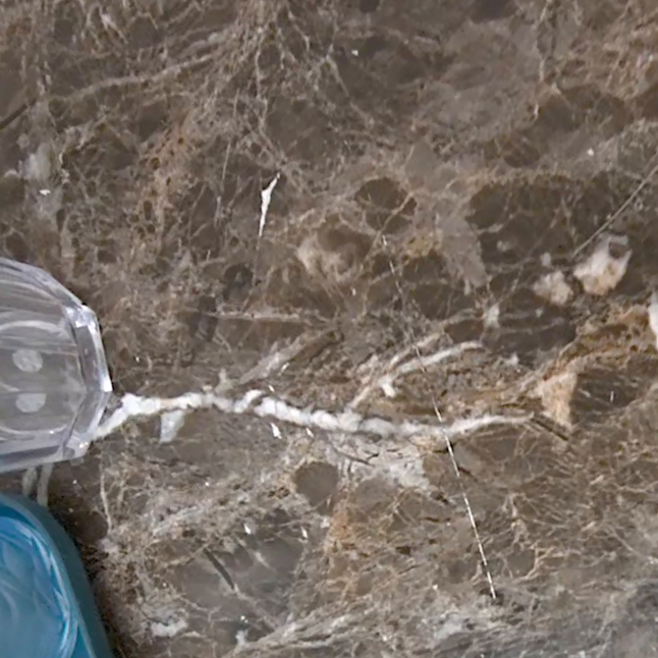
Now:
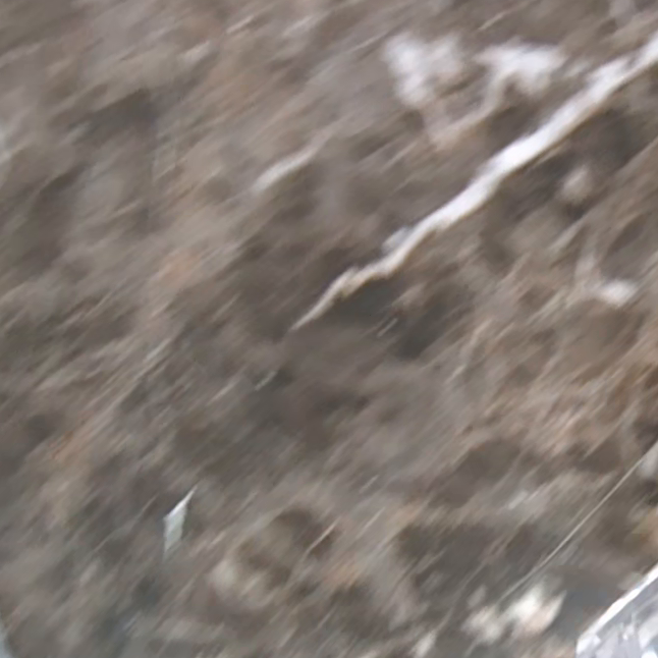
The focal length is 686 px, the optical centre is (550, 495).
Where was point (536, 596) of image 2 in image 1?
[604, 252]
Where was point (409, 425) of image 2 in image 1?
[491, 80]
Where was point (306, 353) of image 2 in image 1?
[397, 18]
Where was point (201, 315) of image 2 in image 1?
out of view
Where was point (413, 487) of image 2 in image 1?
[491, 145]
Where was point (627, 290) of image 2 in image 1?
out of view
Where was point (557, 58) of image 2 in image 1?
out of view
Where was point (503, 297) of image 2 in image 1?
out of view
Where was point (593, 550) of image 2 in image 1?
out of view
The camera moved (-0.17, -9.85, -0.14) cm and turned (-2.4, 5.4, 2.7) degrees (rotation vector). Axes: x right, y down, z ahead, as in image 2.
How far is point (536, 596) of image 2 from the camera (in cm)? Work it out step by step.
Same point in image 1: (604, 252)
Lens distortion: small, but non-square pixels can throw off triangulation
Depth by eye ≈ 19.1 cm
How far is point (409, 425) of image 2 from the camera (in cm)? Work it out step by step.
Same point in image 1: (491, 80)
Lens distortion: small, but non-square pixels can throw off triangulation
Depth by eye ≈ 18.9 cm
